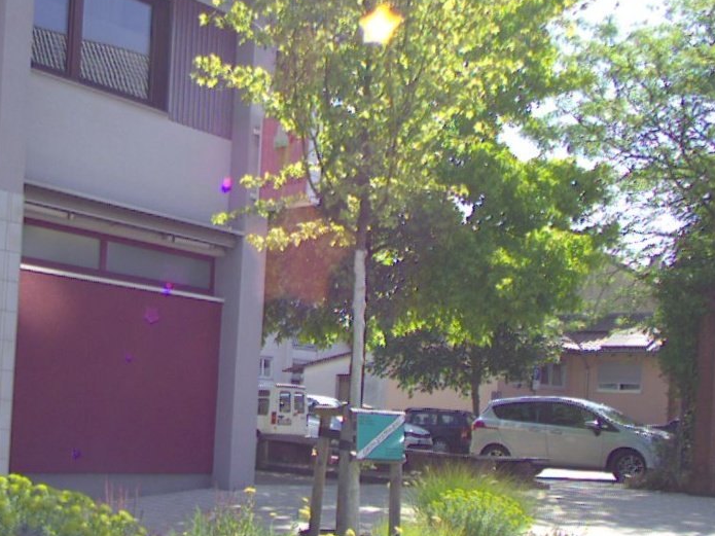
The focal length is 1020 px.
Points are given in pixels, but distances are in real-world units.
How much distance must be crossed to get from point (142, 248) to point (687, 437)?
10383 mm

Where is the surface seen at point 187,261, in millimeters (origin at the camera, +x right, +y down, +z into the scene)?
(-1865, -90, 11314)

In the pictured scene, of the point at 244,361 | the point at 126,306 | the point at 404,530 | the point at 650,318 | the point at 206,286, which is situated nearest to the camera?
the point at 404,530

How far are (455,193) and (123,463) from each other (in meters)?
7.67

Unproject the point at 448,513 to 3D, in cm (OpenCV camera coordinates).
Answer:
(58, 154, 689)

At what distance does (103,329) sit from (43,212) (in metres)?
1.33

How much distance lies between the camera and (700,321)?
53.3 feet

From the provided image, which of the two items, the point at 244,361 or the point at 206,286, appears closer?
the point at 206,286

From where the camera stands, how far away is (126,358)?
10.4 meters

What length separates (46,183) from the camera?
9.36 metres

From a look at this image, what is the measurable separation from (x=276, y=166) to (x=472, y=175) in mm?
8902

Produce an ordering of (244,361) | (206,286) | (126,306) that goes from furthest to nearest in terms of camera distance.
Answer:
1. (244,361)
2. (206,286)
3. (126,306)

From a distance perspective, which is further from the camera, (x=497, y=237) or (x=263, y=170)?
(x=497, y=237)

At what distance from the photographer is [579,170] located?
1696cm

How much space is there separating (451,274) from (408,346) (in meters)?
19.4

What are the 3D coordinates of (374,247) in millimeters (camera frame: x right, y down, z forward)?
(204, -291, 16687)

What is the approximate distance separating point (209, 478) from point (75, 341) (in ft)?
7.31

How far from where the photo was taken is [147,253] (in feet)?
35.7

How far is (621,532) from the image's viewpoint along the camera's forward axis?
11157 millimetres

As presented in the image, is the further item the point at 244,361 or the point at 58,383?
the point at 244,361

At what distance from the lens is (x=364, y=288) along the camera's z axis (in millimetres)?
15562

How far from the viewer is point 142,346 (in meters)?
10.6

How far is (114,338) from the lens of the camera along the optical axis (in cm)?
1025
